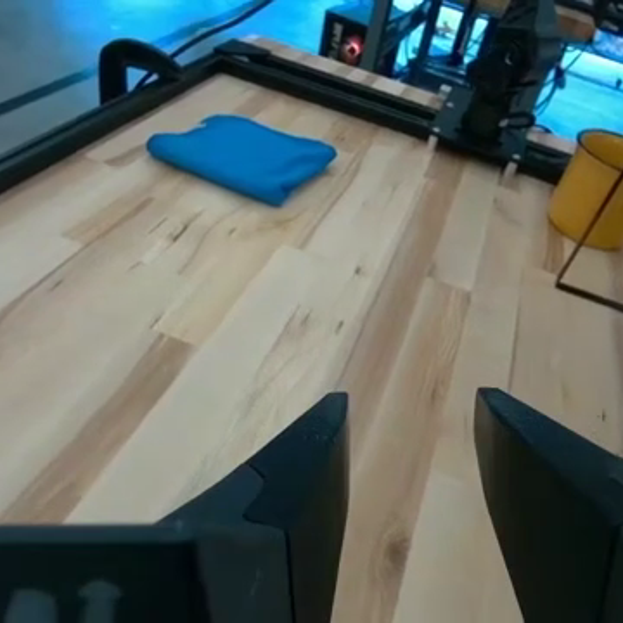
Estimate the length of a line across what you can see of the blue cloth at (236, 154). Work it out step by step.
True size ≈ 15.2 cm
Endpoints: (168, 133), (311, 177)
Apparent size = sqrt((311 - 168)^2 + (177 - 133)^2) = 150 px
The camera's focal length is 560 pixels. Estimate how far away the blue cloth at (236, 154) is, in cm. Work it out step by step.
Depth = focal length * true size / apparent size = 560 * 15.2 / 150 = 56.7 cm
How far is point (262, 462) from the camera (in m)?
0.074
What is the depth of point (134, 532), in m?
0.036
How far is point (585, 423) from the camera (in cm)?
42.7
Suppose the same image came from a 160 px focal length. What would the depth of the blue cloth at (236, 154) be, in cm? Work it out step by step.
Depth = focal length * true size / apparent size = 160 * 15.2 / 150 = 16.2 cm
